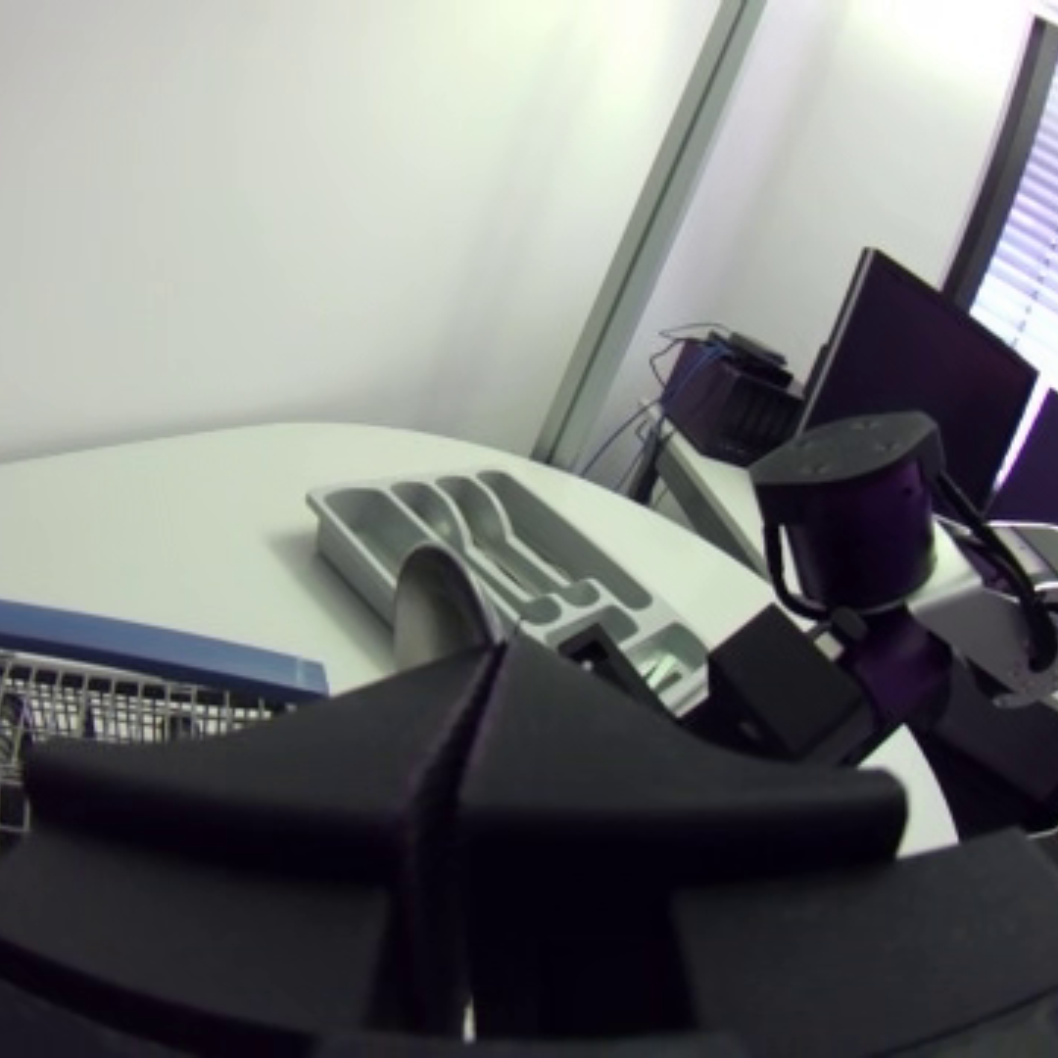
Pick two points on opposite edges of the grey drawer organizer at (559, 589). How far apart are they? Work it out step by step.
Real size ≈ 38.7 cm
Opposite edges: (309, 504), (677, 617)
Size in pixels = sqrt((677 - 309)^2 + (617 - 504)^2) = 385 px
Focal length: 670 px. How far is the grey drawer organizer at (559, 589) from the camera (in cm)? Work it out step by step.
Distance from the camera = focal length * real size / size in pixels = 670 * 38.7 / 385 = 67.3 cm
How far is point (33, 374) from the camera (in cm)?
53.7
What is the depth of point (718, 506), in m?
1.19
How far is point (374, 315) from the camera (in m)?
0.91
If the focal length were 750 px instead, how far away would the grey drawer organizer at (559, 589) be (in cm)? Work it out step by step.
Distance from the camera = focal length * real size / size in pixels = 750 * 38.7 / 385 = 75.4 cm
